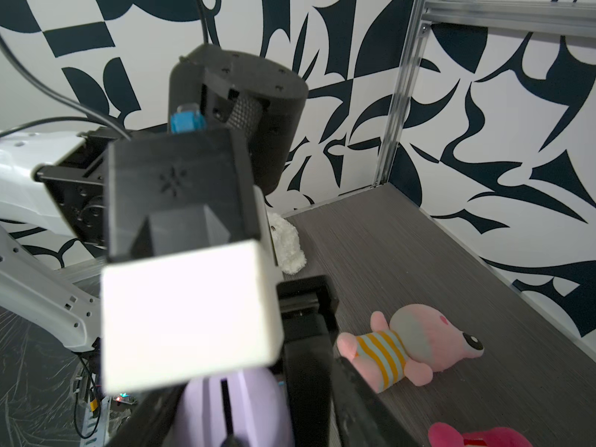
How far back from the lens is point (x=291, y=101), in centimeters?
~12.3 centimeters
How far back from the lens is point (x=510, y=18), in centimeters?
~44.4 centimeters
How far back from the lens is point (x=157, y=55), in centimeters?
~43.1 centimeters
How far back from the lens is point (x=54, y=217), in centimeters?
~15.9 centimeters
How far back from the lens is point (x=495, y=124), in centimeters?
~52.4 centimeters
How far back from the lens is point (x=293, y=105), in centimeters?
~12.3 centimeters
